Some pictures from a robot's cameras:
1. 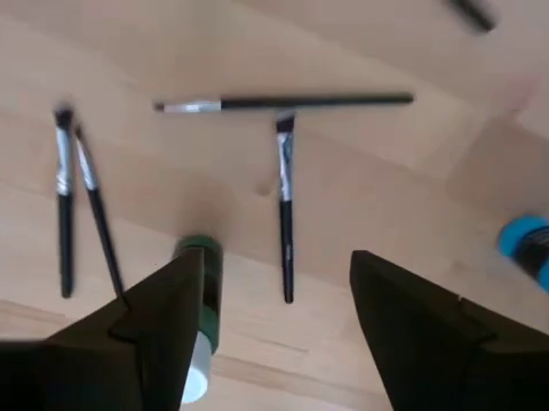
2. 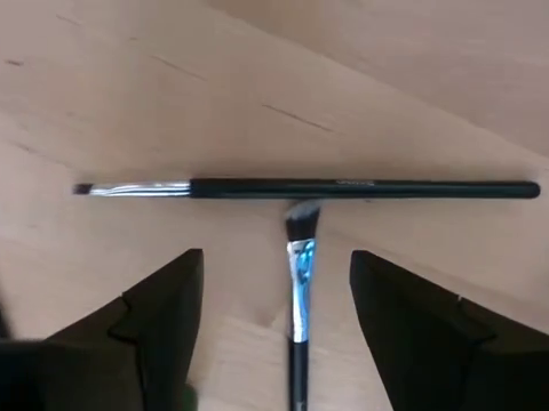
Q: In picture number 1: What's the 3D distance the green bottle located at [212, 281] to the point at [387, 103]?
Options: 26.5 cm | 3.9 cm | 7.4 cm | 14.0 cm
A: 14.0 cm
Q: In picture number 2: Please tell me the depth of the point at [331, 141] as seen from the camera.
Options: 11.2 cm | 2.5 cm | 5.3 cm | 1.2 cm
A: 11.2 cm
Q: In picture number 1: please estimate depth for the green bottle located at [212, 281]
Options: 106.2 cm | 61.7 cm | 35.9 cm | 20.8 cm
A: 20.8 cm
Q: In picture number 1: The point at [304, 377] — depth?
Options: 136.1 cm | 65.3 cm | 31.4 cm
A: 31.4 cm
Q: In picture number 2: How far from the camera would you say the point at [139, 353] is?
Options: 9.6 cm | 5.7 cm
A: 5.7 cm
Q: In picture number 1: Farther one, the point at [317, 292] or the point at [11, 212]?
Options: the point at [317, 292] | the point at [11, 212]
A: the point at [317, 292]
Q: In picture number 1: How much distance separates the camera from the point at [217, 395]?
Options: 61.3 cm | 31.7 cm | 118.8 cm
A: 31.7 cm
